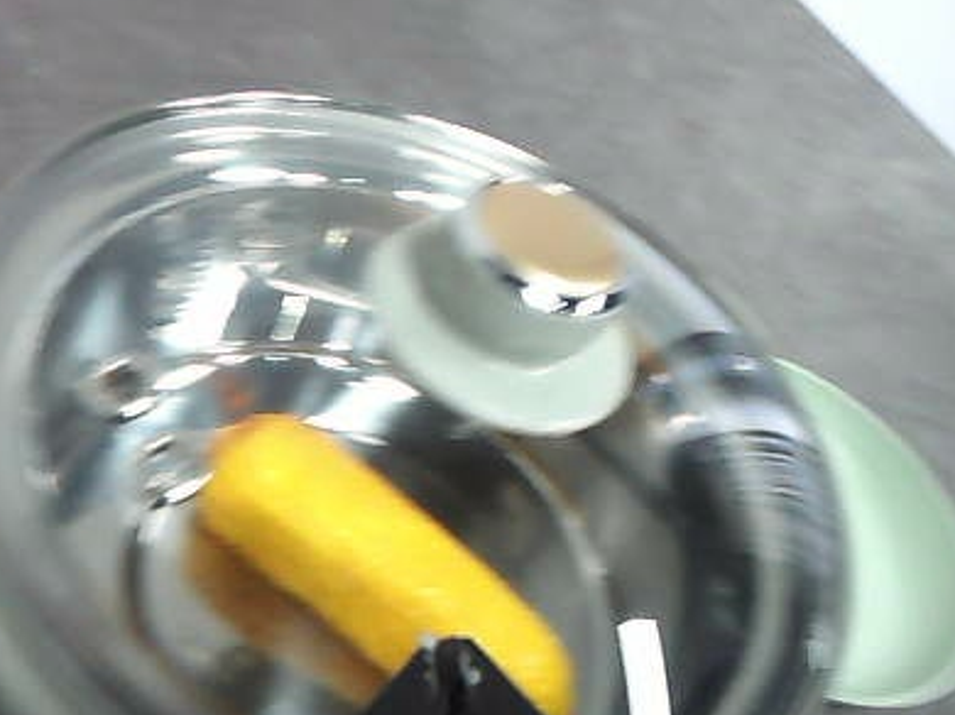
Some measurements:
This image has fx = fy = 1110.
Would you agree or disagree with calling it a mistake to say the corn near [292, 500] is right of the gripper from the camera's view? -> Agree.
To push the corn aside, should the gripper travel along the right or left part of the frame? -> Left.
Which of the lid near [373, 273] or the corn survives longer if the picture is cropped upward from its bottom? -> The lid.
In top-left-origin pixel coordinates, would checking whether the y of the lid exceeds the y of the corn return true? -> No.
